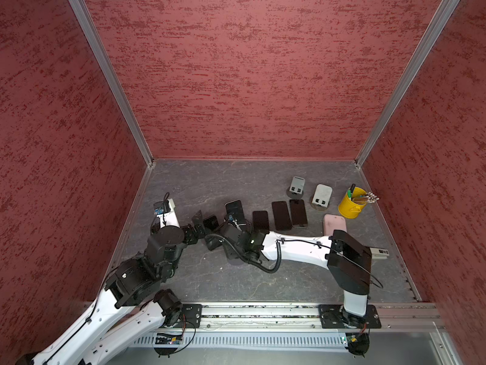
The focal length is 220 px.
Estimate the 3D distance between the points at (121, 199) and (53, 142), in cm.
41.5
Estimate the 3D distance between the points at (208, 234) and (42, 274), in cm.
47.0
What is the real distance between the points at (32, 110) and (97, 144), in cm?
25.7
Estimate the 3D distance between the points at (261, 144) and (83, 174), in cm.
78.7
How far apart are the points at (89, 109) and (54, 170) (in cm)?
27.1
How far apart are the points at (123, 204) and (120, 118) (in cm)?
39.3
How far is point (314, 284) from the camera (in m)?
0.828
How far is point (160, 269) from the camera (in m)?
0.490
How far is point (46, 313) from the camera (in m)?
0.622
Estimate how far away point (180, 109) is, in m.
1.022
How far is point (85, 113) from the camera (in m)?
0.770
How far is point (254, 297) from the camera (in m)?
0.797
